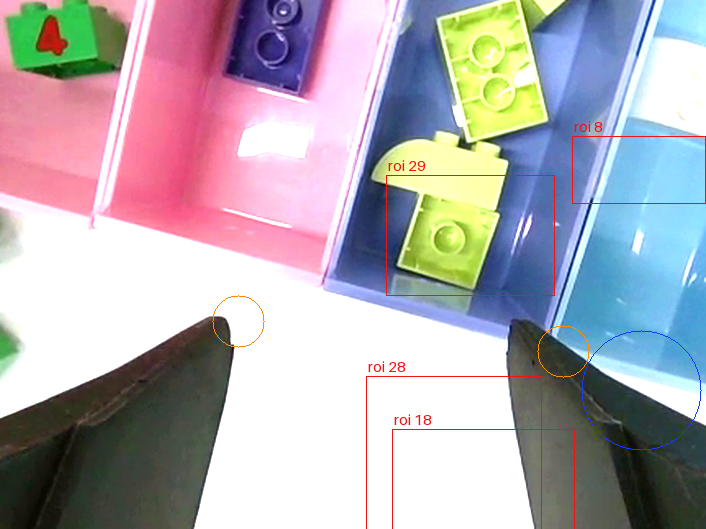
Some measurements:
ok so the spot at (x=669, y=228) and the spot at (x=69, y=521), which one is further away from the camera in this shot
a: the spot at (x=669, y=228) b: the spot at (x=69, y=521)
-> a
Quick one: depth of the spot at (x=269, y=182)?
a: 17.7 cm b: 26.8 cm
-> b
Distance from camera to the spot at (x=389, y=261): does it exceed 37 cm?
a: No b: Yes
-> a
